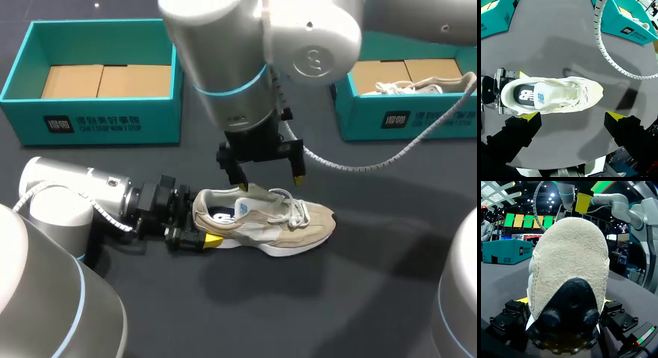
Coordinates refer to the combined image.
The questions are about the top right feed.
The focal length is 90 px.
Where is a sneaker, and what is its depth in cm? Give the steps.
Position in the image: (558, 96)
Edge pixels: (551, 78), (551, 113)
Size in the image = 113 − 78 = 35 px
Actual size ≈ 8.1 cm
Depth = focal length × actual size / size in the image = 90 × 8.1 / 35 = 20.8 cm
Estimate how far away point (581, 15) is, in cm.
32.6
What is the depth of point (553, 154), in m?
0.261
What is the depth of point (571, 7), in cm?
31.7
